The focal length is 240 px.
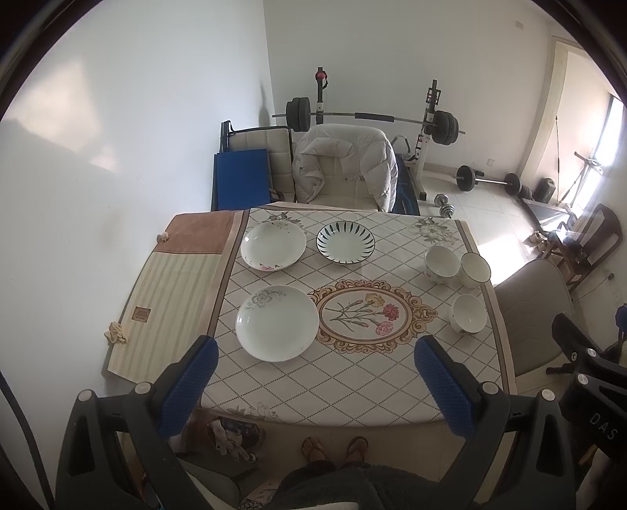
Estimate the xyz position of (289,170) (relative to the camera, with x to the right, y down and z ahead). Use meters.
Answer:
(-0.150, -0.570, 1.334)

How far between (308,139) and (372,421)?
1.267 meters

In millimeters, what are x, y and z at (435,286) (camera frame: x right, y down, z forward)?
(357, 57, 648)

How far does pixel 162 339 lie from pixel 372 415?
59.0 cm

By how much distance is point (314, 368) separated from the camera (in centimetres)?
52.6

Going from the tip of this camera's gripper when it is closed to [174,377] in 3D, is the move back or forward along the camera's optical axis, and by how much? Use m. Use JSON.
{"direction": "back", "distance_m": 0.048}

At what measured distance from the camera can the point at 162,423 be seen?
0.205ft

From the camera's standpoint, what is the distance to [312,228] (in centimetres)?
80.2

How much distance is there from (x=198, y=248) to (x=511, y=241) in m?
2.489

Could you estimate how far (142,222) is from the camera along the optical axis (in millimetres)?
700

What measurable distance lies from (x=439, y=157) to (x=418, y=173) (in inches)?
19.28

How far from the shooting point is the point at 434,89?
4.707 feet

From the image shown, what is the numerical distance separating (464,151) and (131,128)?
2906mm

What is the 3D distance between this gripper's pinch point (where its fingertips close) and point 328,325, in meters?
0.479

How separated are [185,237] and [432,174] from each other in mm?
2575

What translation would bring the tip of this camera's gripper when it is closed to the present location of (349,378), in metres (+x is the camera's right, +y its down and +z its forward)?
(0.079, 0.222, 0.378)

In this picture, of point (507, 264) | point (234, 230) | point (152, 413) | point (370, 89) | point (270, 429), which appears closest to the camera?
point (152, 413)

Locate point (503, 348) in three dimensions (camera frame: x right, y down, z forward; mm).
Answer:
(542, 233, 505)

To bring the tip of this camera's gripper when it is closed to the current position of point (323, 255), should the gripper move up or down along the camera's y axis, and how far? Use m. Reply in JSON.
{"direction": "up", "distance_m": 0.068}

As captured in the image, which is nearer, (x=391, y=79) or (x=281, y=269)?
(x=281, y=269)

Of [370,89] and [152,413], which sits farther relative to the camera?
[370,89]

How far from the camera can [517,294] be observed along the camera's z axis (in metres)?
0.670

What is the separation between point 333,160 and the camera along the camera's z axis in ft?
4.019

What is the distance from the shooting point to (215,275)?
700 millimetres

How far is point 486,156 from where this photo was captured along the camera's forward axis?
2066 millimetres

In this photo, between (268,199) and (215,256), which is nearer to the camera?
(215,256)

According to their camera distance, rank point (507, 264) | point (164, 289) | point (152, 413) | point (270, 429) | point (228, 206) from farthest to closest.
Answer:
1. point (507, 264)
2. point (228, 206)
3. point (270, 429)
4. point (164, 289)
5. point (152, 413)
